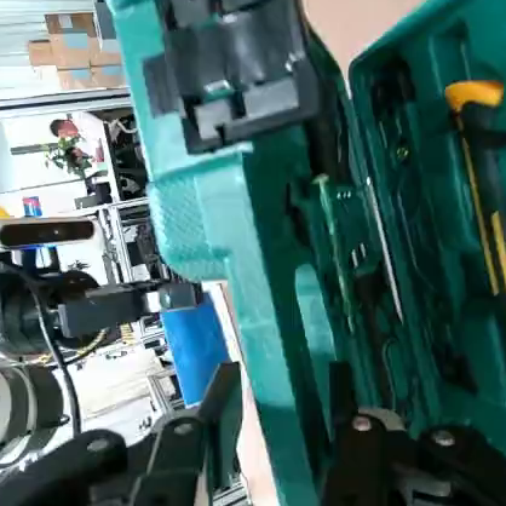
Distance from the end of the fingers to the black plastic latch, please.
It's 100 mm.

